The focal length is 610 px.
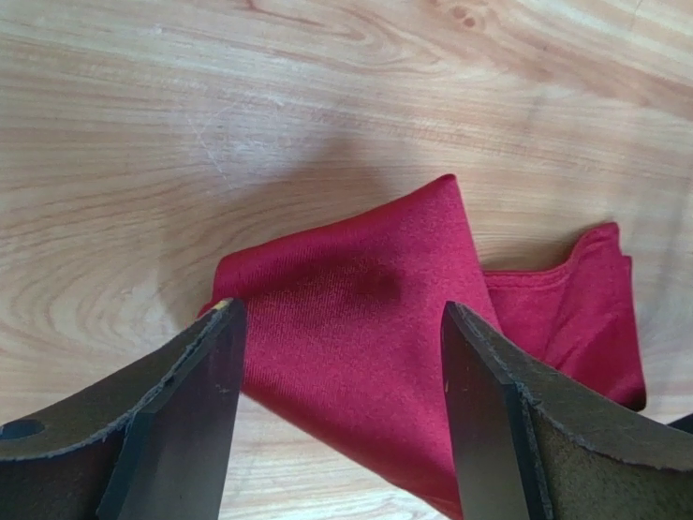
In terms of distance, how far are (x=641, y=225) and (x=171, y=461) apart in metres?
0.243

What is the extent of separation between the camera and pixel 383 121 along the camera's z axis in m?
0.190

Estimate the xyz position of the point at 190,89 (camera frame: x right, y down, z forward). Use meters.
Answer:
(-0.041, -0.045, 0.159)

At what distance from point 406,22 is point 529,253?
104 mm

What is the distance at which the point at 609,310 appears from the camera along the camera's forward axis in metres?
0.264

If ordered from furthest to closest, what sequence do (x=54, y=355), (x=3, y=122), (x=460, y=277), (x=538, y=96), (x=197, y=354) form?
(x=538, y=96) > (x=460, y=277) > (x=54, y=355) > (x=3, y=122) > (x=197, y=354)

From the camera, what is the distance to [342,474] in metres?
0.225

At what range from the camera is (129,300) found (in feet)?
0.550

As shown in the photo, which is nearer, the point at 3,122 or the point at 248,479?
the point at 3,122

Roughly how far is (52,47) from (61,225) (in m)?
0.043

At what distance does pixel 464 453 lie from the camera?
0.121m

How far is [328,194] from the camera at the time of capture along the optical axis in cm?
18.8

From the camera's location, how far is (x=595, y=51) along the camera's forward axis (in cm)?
22.6

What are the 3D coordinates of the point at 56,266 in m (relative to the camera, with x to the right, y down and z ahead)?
(-0.075, 0.002, 0.156)

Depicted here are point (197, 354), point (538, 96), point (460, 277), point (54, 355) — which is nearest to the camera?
point (197, 354)

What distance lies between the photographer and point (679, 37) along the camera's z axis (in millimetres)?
247

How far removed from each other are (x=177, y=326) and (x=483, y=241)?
11.4cm

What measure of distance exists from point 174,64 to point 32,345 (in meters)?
0.082

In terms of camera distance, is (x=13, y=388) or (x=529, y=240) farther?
(x=529, y=240)

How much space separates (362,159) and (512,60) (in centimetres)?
6.7

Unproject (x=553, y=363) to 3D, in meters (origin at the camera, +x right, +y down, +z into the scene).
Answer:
(0.088, 0.043, 0.259)

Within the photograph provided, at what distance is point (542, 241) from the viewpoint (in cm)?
24.1
